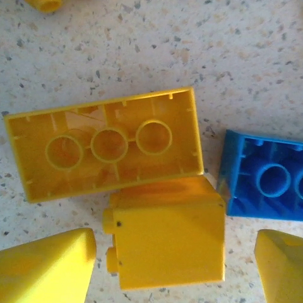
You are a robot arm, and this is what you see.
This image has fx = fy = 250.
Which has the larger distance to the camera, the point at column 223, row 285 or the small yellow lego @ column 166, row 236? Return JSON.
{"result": "point at column 223, row 285"}
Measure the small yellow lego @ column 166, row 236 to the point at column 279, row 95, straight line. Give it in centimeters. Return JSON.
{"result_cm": 7.9}
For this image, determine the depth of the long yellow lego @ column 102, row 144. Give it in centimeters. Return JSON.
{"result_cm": 9.0}
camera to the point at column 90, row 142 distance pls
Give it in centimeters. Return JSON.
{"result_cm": 9.1}
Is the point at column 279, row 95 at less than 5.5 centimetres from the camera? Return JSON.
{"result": false}
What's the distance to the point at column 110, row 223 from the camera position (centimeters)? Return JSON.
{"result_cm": 8.5}
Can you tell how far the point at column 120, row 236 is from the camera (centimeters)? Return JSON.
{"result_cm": 8.4}
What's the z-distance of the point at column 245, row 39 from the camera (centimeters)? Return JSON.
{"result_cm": 10.1}
